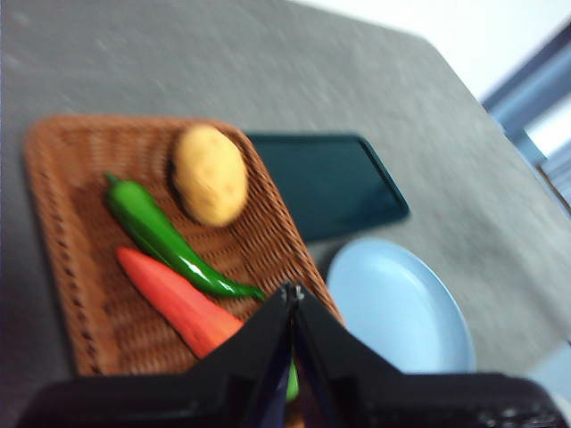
> What would it take, sideways and vertically, for the arm to point at the carrot seen at (182, 304)?
left 8.2 cm, down 9.8 cm
> Along the gripper's forward direction, how far do the fingertips have left to the long green pepper seen at (164, 242)?
18.8 cm
> Please say distance from gripper finger tip until the yellow-orange potato seen at (210, 173).
23.9 cm
> left/right distance from the fingertips to the long green pepper seen at (164, 242)
left 10.4 cm
> Along the gripper's axis, how far is the carrot seen at (182, 304) ahead of the jaws?
14.6 cm
